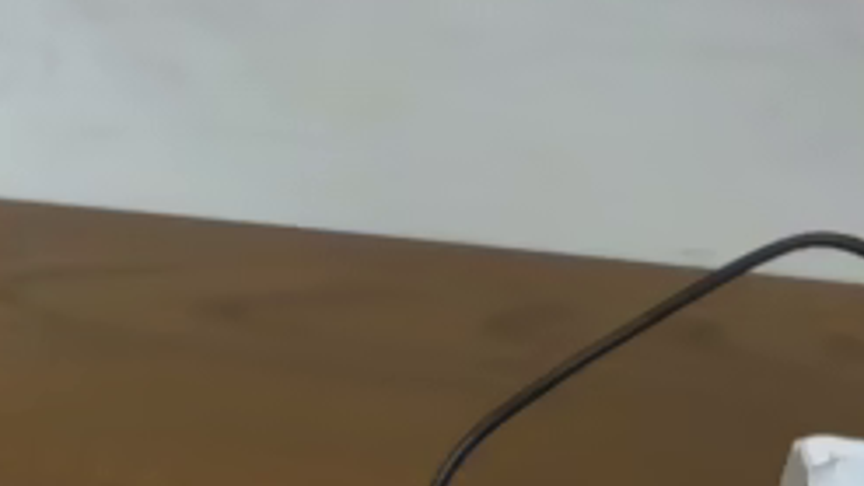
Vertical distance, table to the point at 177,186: 1.7 centimetres
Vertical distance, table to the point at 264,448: 0.0 centimetres
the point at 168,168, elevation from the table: 2.6 centimetres
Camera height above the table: 24.5 centimetres
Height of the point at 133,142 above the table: 3.9 centimetres
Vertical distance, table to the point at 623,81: 9.4 centimetres
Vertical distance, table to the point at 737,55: 11.2 centimetres
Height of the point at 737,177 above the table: 5.0 centimetres
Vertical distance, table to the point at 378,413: 0.0 centimetres
